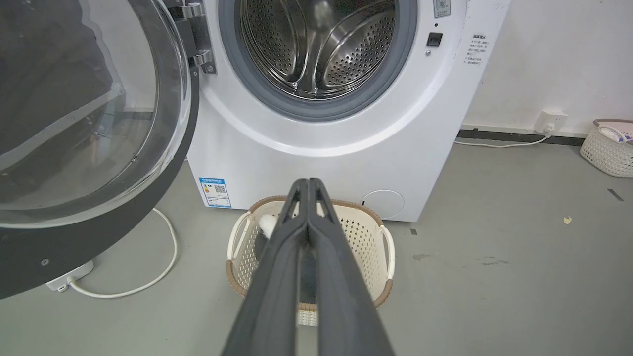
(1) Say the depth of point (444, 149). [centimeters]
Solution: Around 51.6 centimeters.
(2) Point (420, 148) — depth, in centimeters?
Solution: Somewhere near 52.0 centimeters.
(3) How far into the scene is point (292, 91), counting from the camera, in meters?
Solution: It's 0.545 meters away.
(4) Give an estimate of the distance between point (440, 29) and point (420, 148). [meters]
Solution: It comes to 0.226 meters.
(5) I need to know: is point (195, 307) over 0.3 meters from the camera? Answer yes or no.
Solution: yes
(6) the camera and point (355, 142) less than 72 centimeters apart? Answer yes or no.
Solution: yes
